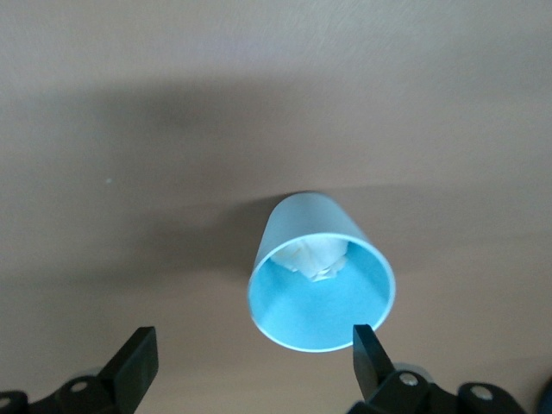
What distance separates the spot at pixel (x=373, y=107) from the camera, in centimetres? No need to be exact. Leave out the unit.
21

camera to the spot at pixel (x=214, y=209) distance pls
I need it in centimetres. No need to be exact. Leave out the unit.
24

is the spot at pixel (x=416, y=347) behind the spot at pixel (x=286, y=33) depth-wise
yes

